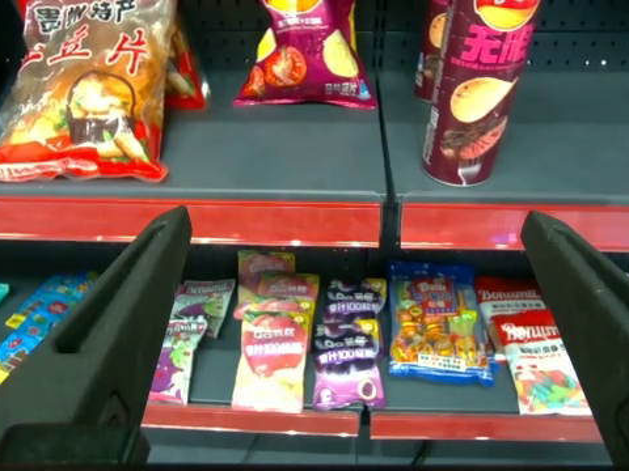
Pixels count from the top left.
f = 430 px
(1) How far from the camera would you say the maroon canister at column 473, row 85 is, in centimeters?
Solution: 33.1 cm
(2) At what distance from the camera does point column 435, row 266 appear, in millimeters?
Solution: 806 mm
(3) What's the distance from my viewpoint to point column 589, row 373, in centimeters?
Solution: 9.4 cm
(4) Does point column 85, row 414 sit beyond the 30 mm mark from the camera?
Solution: yes
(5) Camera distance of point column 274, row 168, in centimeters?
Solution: 41.5 cm
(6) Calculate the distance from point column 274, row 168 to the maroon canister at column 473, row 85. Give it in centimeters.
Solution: 18.9 cm
